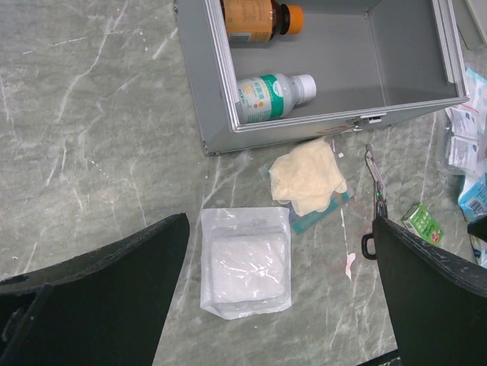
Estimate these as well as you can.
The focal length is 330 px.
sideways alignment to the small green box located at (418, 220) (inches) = 7 to the right
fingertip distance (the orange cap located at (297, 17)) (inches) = 11
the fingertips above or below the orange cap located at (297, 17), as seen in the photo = below
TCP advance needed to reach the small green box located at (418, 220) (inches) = 6
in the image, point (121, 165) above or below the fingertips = above
